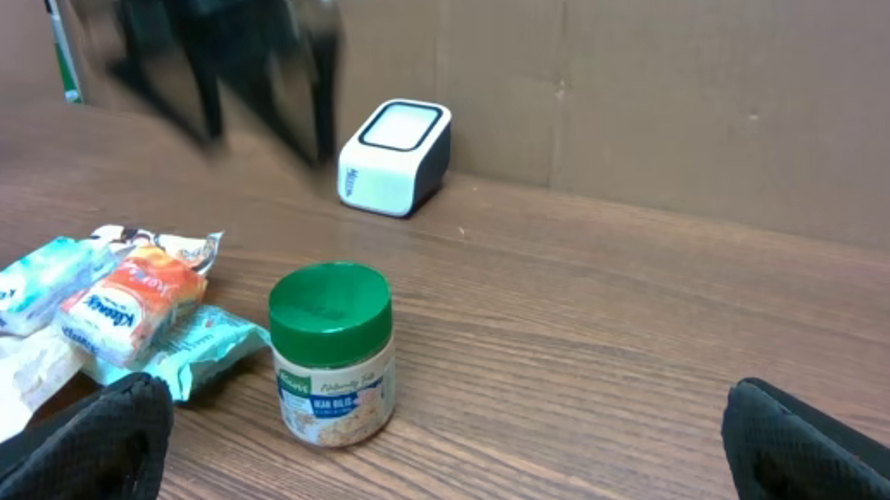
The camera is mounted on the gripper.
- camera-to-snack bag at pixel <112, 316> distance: 32 cm.
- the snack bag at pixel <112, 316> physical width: 5 cm.
